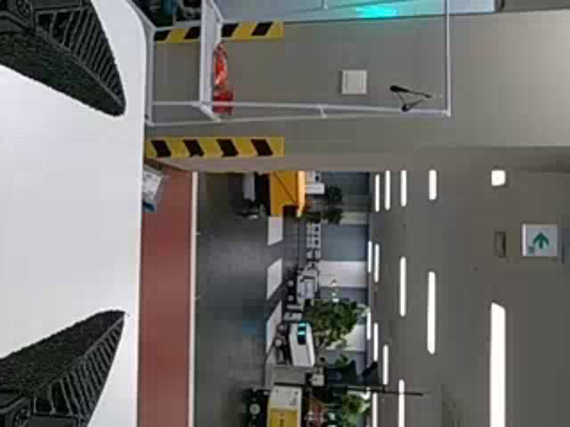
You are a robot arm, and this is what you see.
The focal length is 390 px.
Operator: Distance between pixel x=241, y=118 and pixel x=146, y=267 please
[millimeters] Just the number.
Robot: 1094
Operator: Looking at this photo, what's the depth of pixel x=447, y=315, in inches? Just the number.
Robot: 213
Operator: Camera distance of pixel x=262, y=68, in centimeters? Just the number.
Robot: 205
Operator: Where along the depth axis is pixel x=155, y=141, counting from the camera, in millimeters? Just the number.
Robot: 2106
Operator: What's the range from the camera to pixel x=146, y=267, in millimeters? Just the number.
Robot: 2341
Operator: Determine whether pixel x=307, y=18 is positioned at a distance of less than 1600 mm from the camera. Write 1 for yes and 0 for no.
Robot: 0
